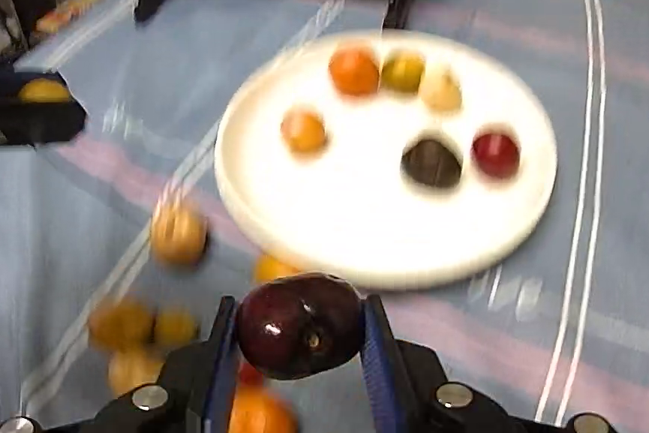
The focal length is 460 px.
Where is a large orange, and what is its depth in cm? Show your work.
Pixel: (353, 67)
Opposite edges: (329, 70), (380, 70)
Size in the image = 380 − 329 = 51 px
Real size ≈ 4.3 cm
Depth = focal length × real size / size in the image = 460 × 4.3 / 51 = 38.8 cm
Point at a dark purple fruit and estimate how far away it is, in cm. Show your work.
Pixel: (299, 327)
Opposite edges: (289, 277), (310, 375)
Size in the image = √((310 − 289)² + (375 − 277)²) = 100 px
Real size ≈ 2.5 cm
Depth = focal length × real size / size in the image = 460 × 2.5 / 100 = 11.5 cm
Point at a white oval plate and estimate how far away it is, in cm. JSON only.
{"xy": [341, 212], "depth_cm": 32.8}
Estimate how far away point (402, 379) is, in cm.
8.3
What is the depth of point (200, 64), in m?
0.47
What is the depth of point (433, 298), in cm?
28.1
